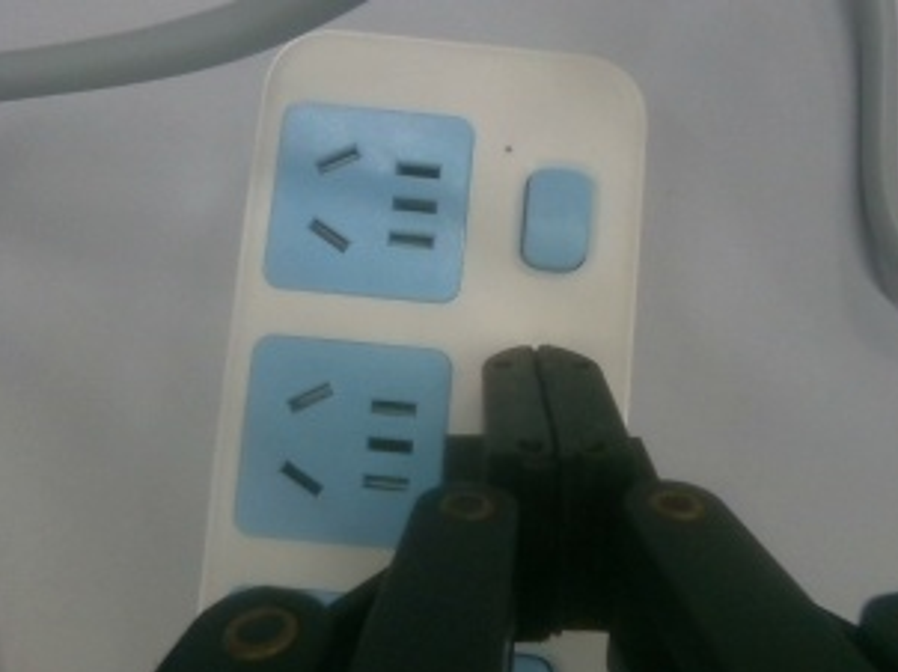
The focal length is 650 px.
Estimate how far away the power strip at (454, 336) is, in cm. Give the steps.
Actual size ≈ 6.9 cm
Edge pixels: (234, 315), (628, 354)
Size in the image = √((628 − 234)² + (354 − 315)²) = 396 px
Depth = focal length × actual size / size in the image = 650 × 6.9 / 396 = 11.3 cm
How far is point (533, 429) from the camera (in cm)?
7.9
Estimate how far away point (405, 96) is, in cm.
11.5
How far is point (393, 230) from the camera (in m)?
0.11
